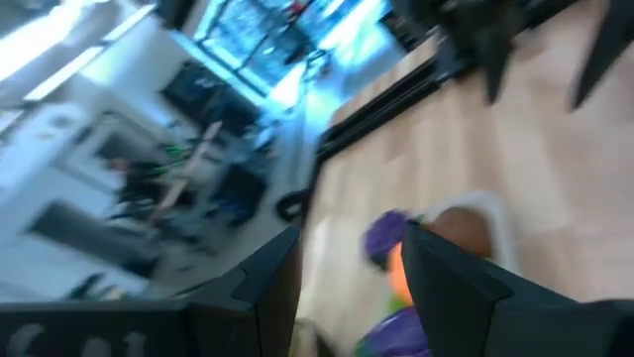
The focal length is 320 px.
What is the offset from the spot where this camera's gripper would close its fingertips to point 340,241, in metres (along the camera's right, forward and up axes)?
(0.021, 0.386, -0.072)

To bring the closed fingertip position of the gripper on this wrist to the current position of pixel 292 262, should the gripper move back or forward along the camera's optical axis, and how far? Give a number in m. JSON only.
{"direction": "back", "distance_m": 0.024}

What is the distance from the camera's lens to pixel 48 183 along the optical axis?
296.2 centimetres

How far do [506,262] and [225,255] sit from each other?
3.519 m

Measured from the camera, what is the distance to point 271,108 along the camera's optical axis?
4.621m

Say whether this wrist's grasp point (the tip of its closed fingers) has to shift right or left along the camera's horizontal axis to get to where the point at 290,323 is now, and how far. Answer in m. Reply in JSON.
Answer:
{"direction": "left", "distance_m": 0.018}

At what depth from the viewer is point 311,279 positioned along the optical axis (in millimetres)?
499

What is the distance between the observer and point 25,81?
3170 mm

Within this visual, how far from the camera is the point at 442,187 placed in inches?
15.46

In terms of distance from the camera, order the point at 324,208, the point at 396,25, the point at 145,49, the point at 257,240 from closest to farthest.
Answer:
1. the point at 324,208
2. the point at 396,25
3. the point at 257,240
4. the point at 145,49

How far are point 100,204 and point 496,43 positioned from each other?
144.80 inches

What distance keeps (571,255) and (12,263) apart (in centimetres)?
367.3

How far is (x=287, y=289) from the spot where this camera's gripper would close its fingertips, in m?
0.035

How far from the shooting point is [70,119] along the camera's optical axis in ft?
10.733

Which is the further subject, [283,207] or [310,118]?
[310,118]

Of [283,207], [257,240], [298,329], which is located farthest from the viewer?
[257,240]

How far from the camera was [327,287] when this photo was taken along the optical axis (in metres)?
0.458

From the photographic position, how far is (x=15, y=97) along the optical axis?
3.070 metres

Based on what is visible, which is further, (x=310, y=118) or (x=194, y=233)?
(x=310, y=118)

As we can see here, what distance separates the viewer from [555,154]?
30.1cm

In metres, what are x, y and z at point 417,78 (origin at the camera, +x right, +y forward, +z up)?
(0.169, 0.556, 0.179)

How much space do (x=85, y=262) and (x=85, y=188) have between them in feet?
2.340

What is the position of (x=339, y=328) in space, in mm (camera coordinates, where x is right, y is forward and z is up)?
(23, 394, -180)

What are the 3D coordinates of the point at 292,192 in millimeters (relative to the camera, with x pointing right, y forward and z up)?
(-55, 646, -21)

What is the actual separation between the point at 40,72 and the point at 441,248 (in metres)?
4.479

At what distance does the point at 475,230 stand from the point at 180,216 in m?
3.568

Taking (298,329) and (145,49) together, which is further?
(145,49)
